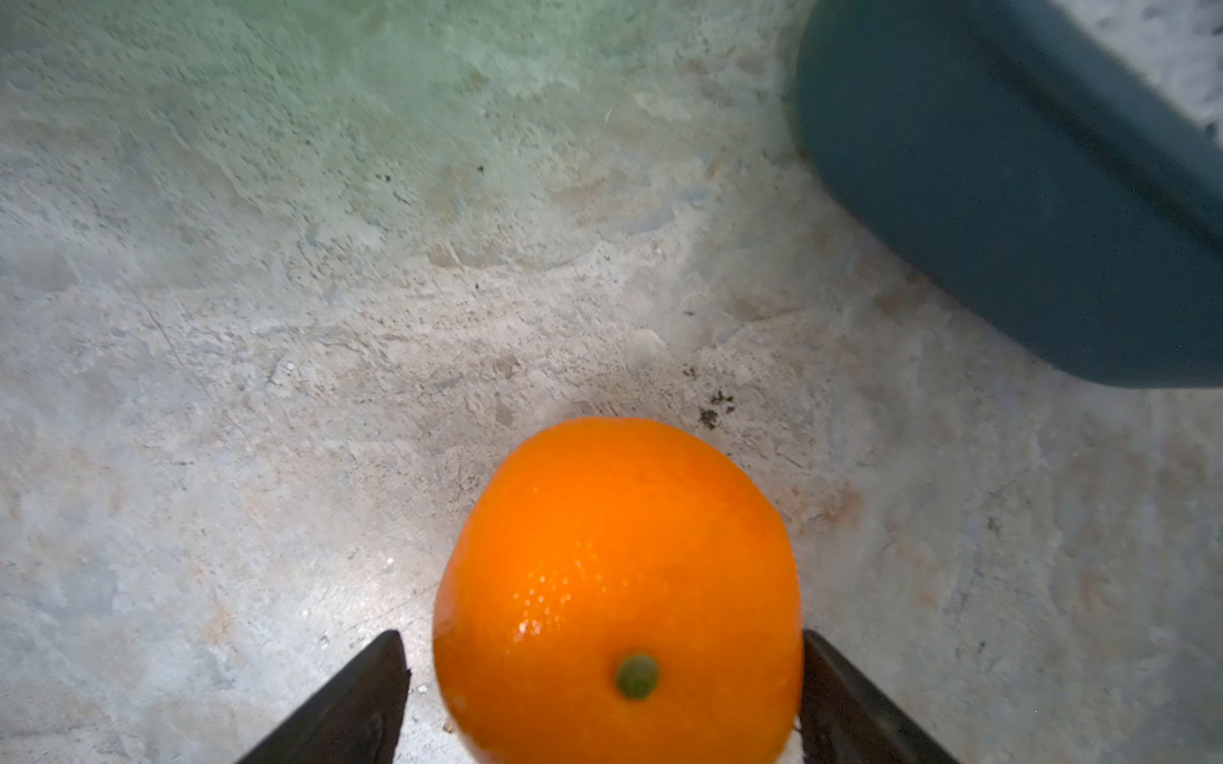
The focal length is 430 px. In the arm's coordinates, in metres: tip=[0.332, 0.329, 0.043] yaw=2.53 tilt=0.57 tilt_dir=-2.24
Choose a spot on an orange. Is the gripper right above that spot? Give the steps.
Orange: pixel (615, 582)
Going straight down, the gripper lands at: (595, 649)
Gap right in the picture ≈ 0.002 m
Gap up in the picture ≈ 0.021 m
Picture right, in the arm's axes = (cos(yaw), sin(yaw)) = (cos(2.53), sin(2.53)) = (-0.819, 0.574)
Picture up, in the arm's axes = (-sin(yaw), cos(yaw)) = (-0.574, -0.819)
Move = gap right · picture right + gap up · picture up = 0.002 · (-0.819, 0.574) + 0.021 · (-0.574, -0.819) = (-0.014, -0.016) m
New position = tip + move = (0.332, 0.329) + (-0.014, -0.016) = (0.318, 0.313) m
Length of the move = √((-0.014)² + (-0.016)²) = 0.021 m
Lined up (within 0.02 m)? 0.021 ≥ 0.02, so no
